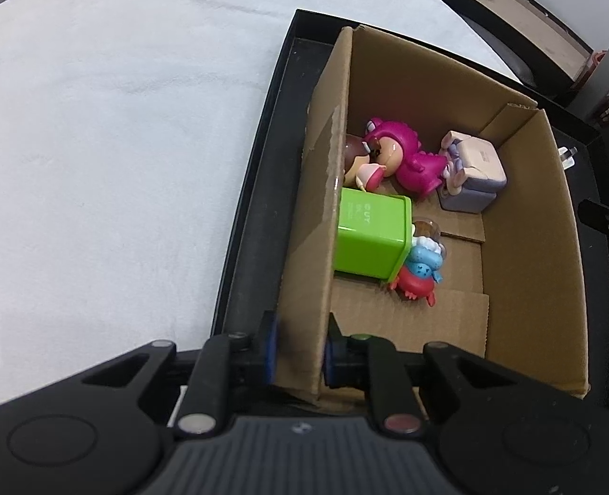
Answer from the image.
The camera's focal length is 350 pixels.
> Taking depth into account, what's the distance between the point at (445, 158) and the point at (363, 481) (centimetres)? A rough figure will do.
23
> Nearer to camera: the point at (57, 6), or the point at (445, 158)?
point at (445, 158)
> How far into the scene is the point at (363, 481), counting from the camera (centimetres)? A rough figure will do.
5
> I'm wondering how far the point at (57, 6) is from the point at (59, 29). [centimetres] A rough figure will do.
7
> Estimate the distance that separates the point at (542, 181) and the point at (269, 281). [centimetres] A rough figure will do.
20
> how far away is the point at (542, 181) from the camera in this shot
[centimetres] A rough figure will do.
20
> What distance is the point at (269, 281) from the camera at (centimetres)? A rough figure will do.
22
